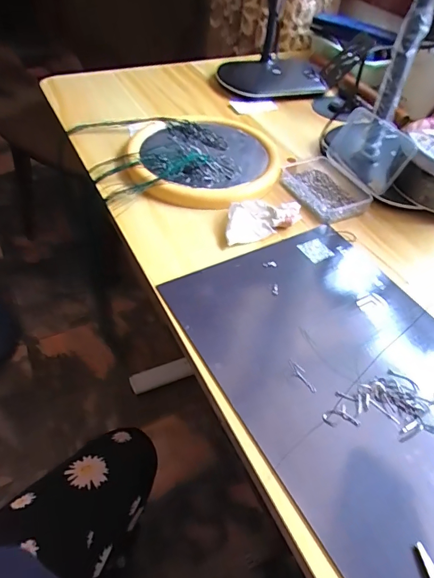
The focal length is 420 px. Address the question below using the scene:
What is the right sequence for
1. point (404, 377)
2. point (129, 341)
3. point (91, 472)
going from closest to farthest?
point (404, 377) < point (91, 472) < point (129, 341)

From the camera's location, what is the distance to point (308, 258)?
0.41m

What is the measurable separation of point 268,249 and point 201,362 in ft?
0.49

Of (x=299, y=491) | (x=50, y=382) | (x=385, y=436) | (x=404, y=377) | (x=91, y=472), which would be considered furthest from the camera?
(x=50, y=382)

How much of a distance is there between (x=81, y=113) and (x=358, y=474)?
67.2 centimetres

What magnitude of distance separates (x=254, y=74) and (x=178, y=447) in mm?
861

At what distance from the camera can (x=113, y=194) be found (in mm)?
454

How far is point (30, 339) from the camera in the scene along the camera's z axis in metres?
1.25

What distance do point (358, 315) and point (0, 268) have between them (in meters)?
1.40

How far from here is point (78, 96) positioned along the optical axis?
677 mm

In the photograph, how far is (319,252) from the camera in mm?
421

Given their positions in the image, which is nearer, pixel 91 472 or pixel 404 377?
pixel 404 377

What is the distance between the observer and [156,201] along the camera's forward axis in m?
0.46

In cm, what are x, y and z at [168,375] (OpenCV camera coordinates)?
(-14.0, 25.2, 122.2)

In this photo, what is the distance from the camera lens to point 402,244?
446 millimetres

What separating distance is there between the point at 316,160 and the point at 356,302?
0.22m

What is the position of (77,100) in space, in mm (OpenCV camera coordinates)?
(-228, -309, 687)

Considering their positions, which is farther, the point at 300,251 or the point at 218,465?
the point at 218,465

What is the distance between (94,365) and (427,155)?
1166 mm

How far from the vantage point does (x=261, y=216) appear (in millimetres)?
423

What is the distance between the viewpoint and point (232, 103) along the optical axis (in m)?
0.62

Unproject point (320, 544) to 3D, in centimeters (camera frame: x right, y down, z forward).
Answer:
(6.1, 15.1, 24.8)

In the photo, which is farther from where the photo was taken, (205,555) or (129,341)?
(129,341)
